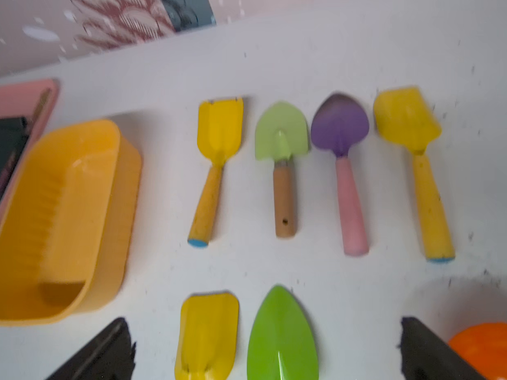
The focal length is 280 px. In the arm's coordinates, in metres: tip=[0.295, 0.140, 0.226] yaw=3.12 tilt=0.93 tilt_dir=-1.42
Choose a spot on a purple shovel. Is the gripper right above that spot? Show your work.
Purple shovel: pixel (339, 127)
Going straight down, the gripper lands at: (310, 323)
Gap right in the image ≈ 0.052 m
Gap up in the image ≈ 0.202 m
Image right, in the arm's axes = (cos(yaw), sin(yaw)) = (cos(3.12), sin(3.12)) = (-1.000, 0.022)
Image up, in the arm's axes = (-sin(yaw), cos(yaw)) = (-0.022, -1.000)
Move = gap right × image right + gap up × image up = 0.052 × (-1.000, 0.022) + 0.202 × (-0.022, -1.000) = (-0.056, -0.201) m
New position = tip + move = (0.295, 0.140) + (-0.056, -0.201) = (0.239, -0.061) m
Distance to move = √((-0.056)² + (-0.201)²) = 0.209 m
Lined up (within 0.02 m)? 0.209 ≥ 0.02, so no
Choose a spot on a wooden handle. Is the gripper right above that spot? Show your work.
Wooden handle: pixel (437, 242)
Going straight down, the gripper lands at: (310, 323)
Gap right in the image ≈ 0.128 m
Gap up in the image ≈ 0.067 m
Image right, in the arm's axes = (cos(yaw), sin(yaw)) = (cos(3.12), sin(3.12)) = (-1.000, 0.022)
Image up, in the arm's axes = (-sin(yaw), cos(yaw)) = (-0.022, -1.000)
Move = gap right × image right + gap up × image up = 0.128 × (-1.000, 0.022) + 0.067 × (-0.022, -1.000) = (-0.129, -0.064) m
New position = tip + move = (0.295, 0.140) + (-0.129, -0.064) = (0.166, 0.076) m
Distance to move = √((-0.129)² + (-0.064)²) = 0.144 m
Lined up (within 0.02 m)? 0.144 ≥ 0.02, so no
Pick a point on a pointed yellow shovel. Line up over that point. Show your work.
Pointed yellow shovel: pixel (211, 312)
Going straight down, the gripper lands at: (310, 323)
Gap right in the image ≈ -0.104 m
Gap up in the image ≈ 0.009 m
Image right, in the arm's axes = (cos(yaw), sin(yaw)) = (cos(3.12), sin(3.12)) = (-1.000, 0.022)
Image up, in the arm's axes = (-sin(yaw), cos(yaw)) = (-0.022, -1.000)
Move = gap right × image right + gap up × image up = -0.104 × (-1.000, 0.022) + 0.009 × (-0.022, -1.000) = (0.104, -0.011) m
New position = tip + move = (0.295, 0.140) + (0.104, -0.011) = (0.399, 0.129) m
Distance to move = √(0.104² + (-0.011)²) = 0.105 m
Already lined up (within 0.02 m)? 0.105 ≥ 0.02, so no
